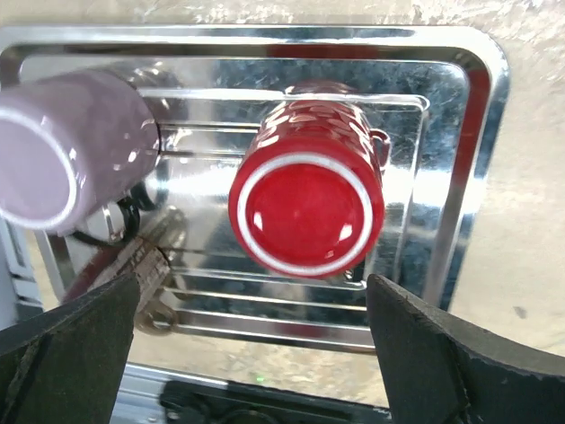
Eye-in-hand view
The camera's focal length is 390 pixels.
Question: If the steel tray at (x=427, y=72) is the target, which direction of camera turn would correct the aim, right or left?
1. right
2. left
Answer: 1

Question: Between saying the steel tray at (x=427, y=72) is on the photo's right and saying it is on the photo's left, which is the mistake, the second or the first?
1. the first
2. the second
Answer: 2

